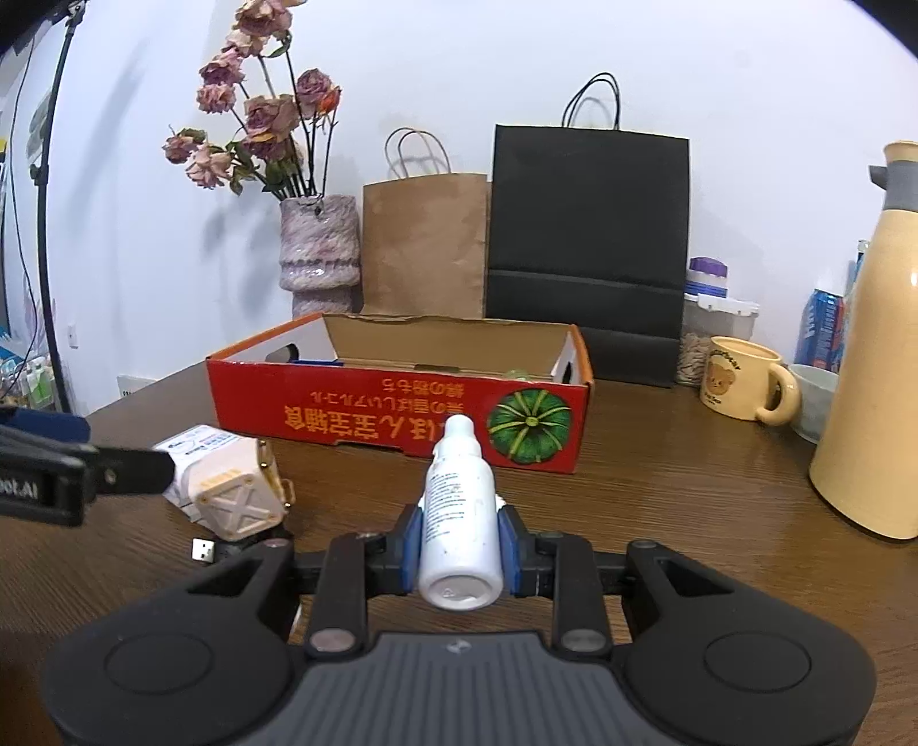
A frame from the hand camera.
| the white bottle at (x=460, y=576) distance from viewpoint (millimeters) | 112 |
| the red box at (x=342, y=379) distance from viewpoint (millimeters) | 314 |
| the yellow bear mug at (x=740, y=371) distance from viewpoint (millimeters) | 400 |
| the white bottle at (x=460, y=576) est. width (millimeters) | 23 |
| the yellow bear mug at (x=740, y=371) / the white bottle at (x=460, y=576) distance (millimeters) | 434 |
